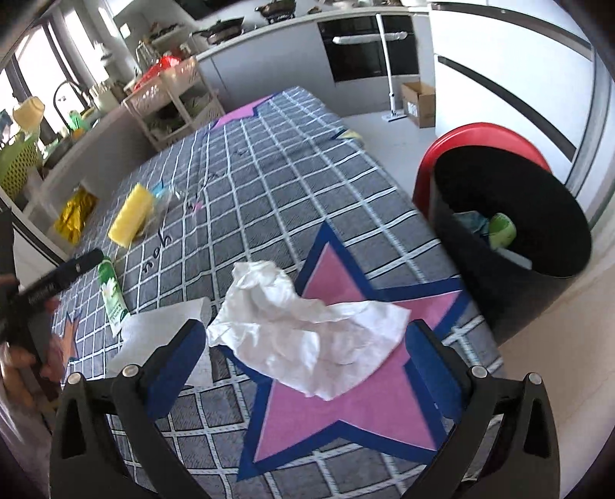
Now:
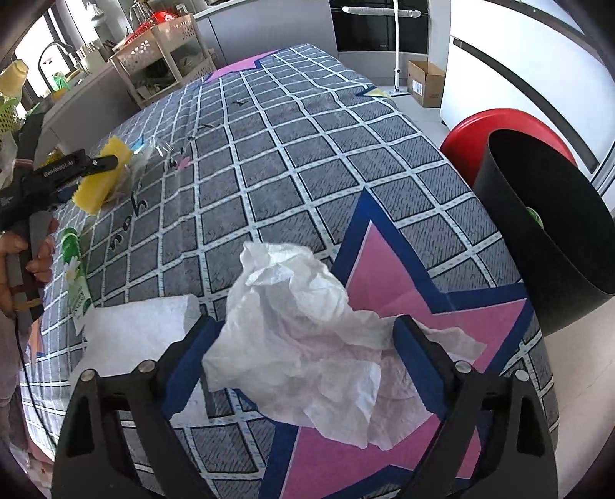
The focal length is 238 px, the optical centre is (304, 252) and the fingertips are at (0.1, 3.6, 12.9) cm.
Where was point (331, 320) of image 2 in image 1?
[285, 305]
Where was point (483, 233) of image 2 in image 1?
[419, 242]
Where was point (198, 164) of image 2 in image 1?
[209, 207]
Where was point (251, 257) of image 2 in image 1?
[239, 271]
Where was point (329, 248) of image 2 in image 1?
[296, 264]
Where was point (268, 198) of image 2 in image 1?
[258, 231]
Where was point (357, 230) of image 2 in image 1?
[317, 250]
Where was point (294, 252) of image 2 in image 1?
[265, 264]
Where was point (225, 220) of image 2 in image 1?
[229, 249]
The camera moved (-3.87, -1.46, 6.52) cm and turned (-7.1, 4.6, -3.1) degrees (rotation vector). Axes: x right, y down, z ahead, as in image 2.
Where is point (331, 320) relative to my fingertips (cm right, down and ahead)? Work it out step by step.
In image 1: (285, 305)
Lens distortion: small
Corrected for the turn = (285, 305) rotated by (7.1, -4.6, 3.1) degrees = (264, 273)
Parallax in x = 264 - 331 = -67 px
Pixels from centre = 264 - 304 = -40 px
Depth = (focal length · move right - pixels from centre · move ahead) / parallax = (238 · (-3.87) - (-40) · 6.52) / (-67) = (-921.06 - (-260.8)) / (-67) = -660.26 / (-67) = 9.9 cm
Right of the camera = (x - centre x) · depth / focal length = (331 - 304) · 9.9 / 238 = 1.1 cm
Down from the camera = (y - centre y) · depth / focal length = (320 - 252) · 9.9 / 238 = 2.8 cm
Offset = (right, down, depth) - fingertips = (1.1, 2.8, 9.9) - (0.1, 3.6, 12.9) = (1.0, -0.8, -3.0) cm
Between the fingers? maybe
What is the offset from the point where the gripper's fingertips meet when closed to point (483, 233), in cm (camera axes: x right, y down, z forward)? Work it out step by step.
In image 1: (419, 242)
Lens distortion: too large to triangulate
Estimated depth ≈ 13.1 cm
Right of the camera ≈ 12.6 cm
Down from the camera ≈ -1.4 cm
Offset = (right, down, depth) - fingertips = (12.6, -1.4, 13.1) - (0.1, 3.6, 12.9) = (12.5, -5.0, 0.2) cm
Between the fingers? no
